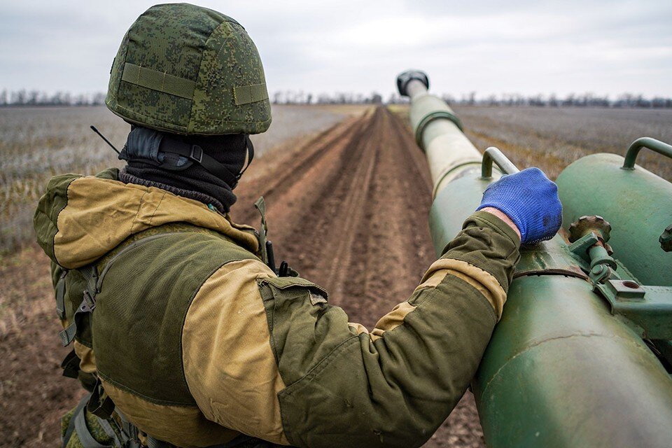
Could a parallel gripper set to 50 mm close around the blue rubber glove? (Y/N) N.
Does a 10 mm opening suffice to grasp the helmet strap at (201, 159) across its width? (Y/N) N.
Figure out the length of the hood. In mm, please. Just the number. 330
